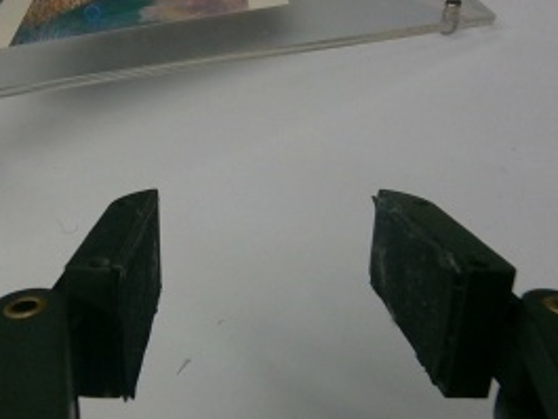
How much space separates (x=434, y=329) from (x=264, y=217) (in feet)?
0.389

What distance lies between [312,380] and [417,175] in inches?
3.63

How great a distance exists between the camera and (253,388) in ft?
0.486

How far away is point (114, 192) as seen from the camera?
8.81 inches

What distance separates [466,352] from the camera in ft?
0.250

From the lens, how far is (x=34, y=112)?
29.6 cm

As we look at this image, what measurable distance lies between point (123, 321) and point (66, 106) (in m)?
0.265

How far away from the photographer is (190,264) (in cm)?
18.5

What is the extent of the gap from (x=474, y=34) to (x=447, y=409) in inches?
7.39

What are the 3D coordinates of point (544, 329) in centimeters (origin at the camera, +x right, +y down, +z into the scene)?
(3.6, 1.6, 6.7)

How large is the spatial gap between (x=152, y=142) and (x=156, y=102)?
38 mm

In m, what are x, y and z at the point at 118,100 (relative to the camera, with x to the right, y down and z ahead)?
(-0.102, -0.070, 0.281)

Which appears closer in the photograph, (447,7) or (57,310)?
(57,310)

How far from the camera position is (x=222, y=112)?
247mm

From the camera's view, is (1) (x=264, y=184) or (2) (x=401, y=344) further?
(1) (x=264, y=184)

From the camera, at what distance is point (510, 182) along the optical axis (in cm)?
18.0

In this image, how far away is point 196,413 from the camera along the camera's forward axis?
5.76 inches

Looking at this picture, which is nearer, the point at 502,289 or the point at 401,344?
the point at 502,289

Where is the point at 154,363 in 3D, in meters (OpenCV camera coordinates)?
(-0.044, 0.055, 0.160)

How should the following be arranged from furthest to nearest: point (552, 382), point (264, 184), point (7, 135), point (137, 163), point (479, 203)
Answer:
point (7, 135) > point (137, 163) > point (264, 184) > point (479, 203) > point (552, 382)

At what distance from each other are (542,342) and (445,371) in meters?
0.019

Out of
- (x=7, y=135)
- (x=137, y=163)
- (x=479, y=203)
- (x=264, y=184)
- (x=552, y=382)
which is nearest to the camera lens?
(x=552, y=382)

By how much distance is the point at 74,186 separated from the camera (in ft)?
0.768
